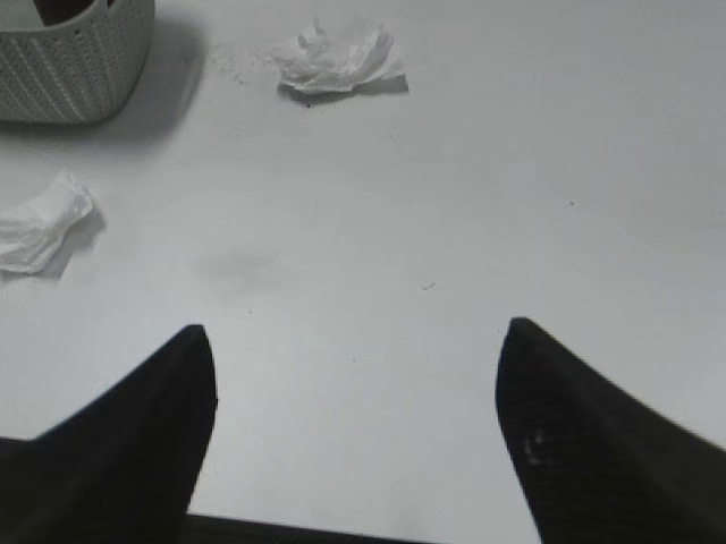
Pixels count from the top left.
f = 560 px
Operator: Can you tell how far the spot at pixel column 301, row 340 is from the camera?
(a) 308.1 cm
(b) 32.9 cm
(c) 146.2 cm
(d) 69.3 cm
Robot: b
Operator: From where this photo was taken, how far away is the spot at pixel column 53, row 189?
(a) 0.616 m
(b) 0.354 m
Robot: b
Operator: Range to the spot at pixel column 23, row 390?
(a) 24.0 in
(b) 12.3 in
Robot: b
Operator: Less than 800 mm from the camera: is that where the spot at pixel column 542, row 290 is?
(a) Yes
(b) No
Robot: a
